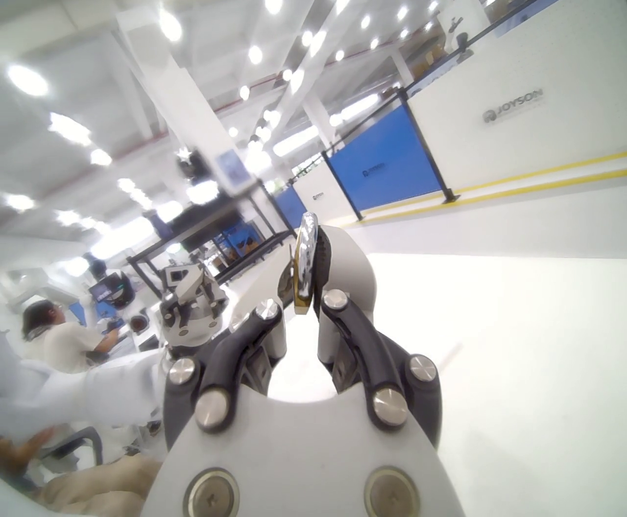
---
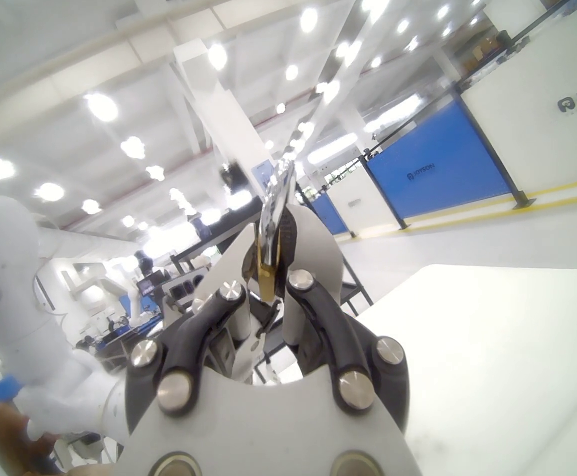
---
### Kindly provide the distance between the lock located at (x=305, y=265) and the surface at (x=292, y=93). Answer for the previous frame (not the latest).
619 cm

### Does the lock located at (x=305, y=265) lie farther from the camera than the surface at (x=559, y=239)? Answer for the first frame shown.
No

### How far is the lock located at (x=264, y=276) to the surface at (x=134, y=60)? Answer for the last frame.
367 cm

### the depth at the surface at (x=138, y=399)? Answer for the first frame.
35 cm

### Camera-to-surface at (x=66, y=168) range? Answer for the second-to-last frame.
393 cm

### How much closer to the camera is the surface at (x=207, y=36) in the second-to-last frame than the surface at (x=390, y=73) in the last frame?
258 cm

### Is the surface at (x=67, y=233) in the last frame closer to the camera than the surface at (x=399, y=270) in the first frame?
No

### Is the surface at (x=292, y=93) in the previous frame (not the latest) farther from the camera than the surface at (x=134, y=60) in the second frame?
Yes

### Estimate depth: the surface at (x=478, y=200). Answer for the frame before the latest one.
193 cm

